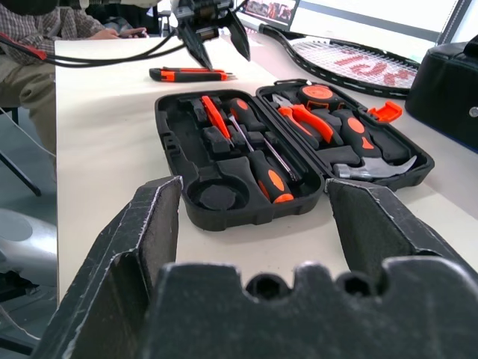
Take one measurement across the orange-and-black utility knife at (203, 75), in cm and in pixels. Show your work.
Physical size ≈ 15.5 cm
Opposite edges: (149, 74), (234, 76)
Size in pixels = √((234 - 149)² + (76 - 74)²) = 85 px
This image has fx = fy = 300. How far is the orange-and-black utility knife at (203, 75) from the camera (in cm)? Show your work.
Distance from the camera = focal length × physical size / size in pixels = 300 × 15.5 / 85 = 54.7 cm
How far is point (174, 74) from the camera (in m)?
0.520
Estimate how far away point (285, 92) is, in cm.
46.1
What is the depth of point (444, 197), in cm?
32.6
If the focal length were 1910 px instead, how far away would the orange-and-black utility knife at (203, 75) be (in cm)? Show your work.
Distance from the camera = focal length × physical size / size in pixels = 1910 × 15.5 / 85 = 348.3 cm
